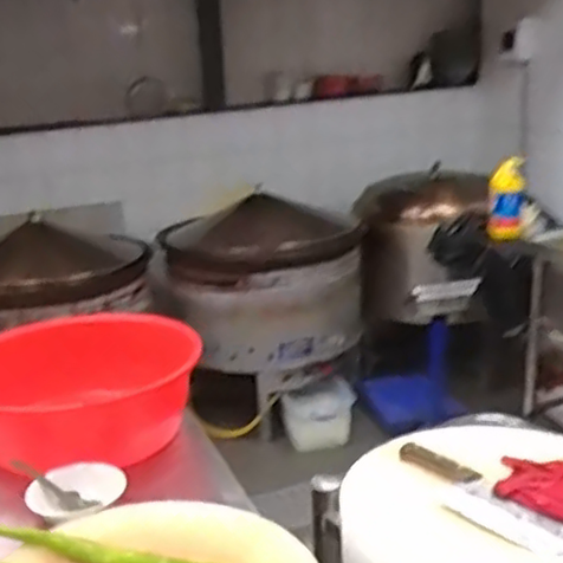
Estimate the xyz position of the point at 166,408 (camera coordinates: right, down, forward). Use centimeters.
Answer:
(-19.7, 21.7, 132.7)

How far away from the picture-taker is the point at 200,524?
1054 mm

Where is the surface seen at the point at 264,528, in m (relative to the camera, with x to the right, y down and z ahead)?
(-0.022, 0.327, 1.023)

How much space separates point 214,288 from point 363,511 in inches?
74.44

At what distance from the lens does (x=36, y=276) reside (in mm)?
2712

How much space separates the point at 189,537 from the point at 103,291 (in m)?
1.903

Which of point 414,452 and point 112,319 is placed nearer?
point 414,452

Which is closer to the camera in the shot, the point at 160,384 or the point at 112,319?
the point at 160,384

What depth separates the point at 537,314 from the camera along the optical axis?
2762mm

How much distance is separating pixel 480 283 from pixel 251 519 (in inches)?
76.52

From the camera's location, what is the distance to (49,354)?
148.5 cm

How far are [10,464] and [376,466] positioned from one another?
60.8 cm

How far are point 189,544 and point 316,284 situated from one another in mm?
1974

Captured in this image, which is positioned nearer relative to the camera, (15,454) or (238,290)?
(15,454)

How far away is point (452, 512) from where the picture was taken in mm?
1078

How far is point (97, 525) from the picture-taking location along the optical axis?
3.562 ft

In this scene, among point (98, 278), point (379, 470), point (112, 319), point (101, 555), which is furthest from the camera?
point (98, 278)

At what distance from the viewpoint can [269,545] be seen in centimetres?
100.4

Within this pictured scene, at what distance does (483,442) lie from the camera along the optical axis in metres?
1.239

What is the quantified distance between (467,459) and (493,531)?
0.540ft

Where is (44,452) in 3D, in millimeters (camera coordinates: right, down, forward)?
(-398, 286, 1280)

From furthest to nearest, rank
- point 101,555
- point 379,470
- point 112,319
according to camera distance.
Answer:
point 112,319
point 379,470
point 101,555

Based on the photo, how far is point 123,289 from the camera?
290.7cm
